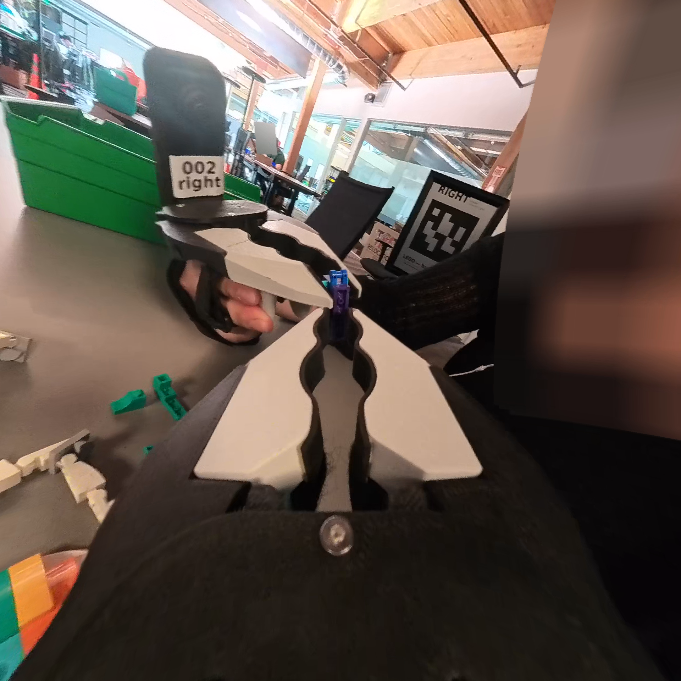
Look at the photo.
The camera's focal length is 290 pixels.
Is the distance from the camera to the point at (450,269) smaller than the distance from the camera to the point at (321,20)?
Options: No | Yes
Yes
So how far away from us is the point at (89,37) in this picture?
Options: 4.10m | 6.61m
4.10m
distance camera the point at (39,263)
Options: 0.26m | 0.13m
0.26m
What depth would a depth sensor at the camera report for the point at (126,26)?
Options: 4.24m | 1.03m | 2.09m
4.24m
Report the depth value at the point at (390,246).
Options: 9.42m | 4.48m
4.48m
